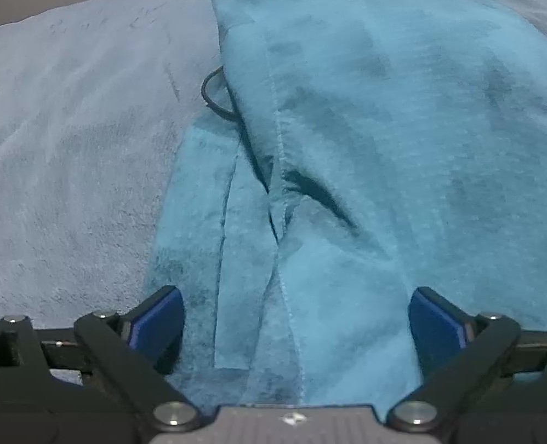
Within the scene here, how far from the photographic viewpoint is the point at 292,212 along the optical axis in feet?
0.570

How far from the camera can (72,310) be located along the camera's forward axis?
0.222 meters

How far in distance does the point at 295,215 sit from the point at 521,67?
145 mm

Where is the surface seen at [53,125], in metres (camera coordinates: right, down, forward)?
(-0.220, -0.093, 0.356)

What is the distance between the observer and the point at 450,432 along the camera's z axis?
59 millimetres

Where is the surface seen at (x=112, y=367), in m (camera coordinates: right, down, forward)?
(-0.033, 0.030, 0.076)

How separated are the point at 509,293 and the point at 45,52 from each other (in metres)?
0.680

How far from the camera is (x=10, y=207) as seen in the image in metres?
0.276

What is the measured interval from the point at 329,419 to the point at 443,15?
0.243m

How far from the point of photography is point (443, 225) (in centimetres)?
16.1

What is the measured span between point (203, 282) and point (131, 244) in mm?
104

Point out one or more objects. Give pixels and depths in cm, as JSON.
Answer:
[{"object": "large teal garment", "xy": [421, 115], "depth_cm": 18.2}, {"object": "blue blanket", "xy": [10, 159], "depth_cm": 31.2}]

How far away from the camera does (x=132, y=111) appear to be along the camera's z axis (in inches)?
13.65

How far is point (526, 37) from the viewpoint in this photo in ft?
0.650

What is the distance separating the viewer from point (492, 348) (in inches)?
3.12

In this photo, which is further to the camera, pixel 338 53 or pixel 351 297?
pixel 338 53

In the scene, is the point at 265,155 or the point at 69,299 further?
the point at 69,299

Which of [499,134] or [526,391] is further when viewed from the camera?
[499,134]
